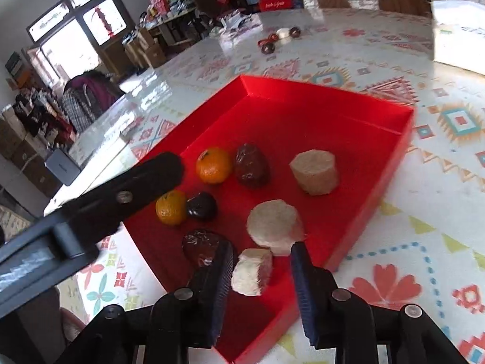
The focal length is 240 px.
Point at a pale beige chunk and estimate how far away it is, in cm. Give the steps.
Location: (314, 169)
Edges: (310, 150), (318, 195)
Apparent size = √((318 − 310)² + (195 − 150)²) = 46 px
Physical size ≈ 3.6 cm
Depth = focal length × physical size ÷ apparent size = 240 × 3.6 ÷ 46 = 18.8 cm
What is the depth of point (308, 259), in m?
0.10
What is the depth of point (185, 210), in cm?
20.7
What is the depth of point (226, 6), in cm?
278.6
